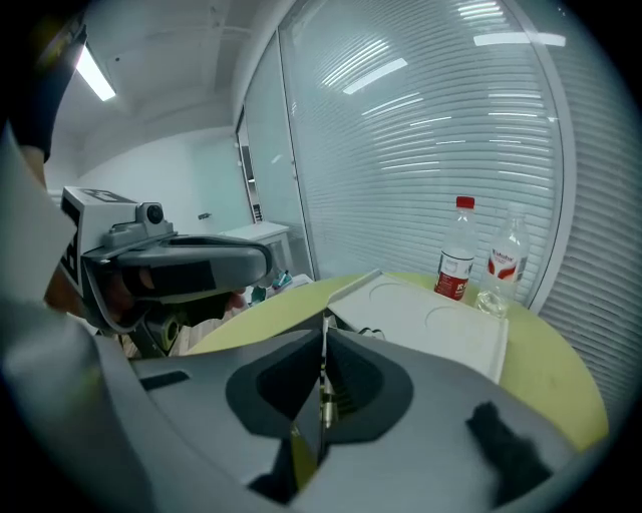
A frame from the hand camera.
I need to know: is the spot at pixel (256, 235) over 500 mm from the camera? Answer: yes
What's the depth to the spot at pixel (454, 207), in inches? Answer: It's about 12.9 in away.
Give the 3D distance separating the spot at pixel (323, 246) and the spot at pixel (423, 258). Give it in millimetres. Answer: Estimated: 601 mm.
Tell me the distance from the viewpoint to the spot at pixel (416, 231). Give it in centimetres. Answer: Depth: 45.2 cm.
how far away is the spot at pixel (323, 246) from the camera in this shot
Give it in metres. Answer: 0.951 m or so.
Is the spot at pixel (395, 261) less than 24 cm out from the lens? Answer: no
